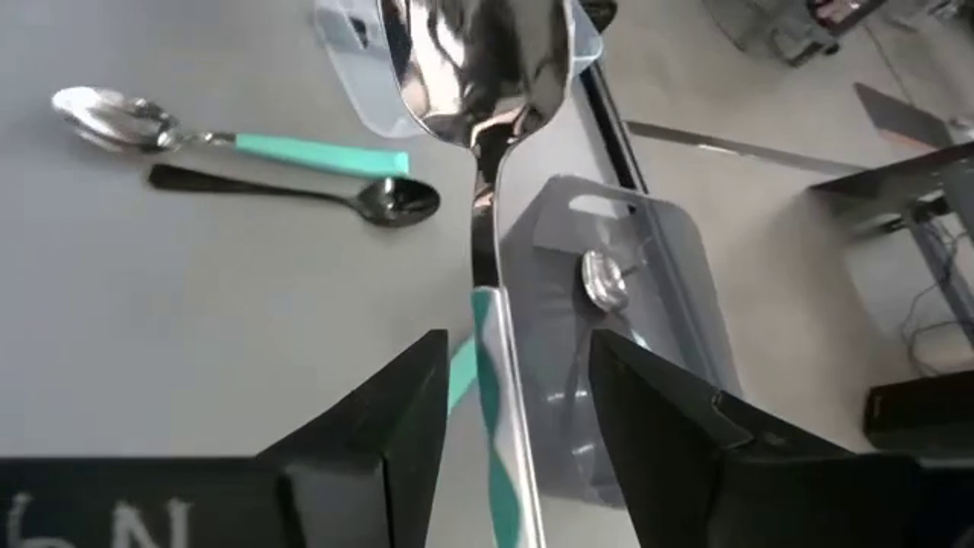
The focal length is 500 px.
Query: With respect to the gripper, is the teal-handled spoon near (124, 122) located on the left or on the right?
Result: Left
Query: How far should I advance the hand so its fingertips are level with the teal-handled spoon? I need it in inches.
Result: Roughly 7.1 in
Query: in gripper frame, up/down to the teal-handled spoon? I need it in inches.
Result: 1.5 in up
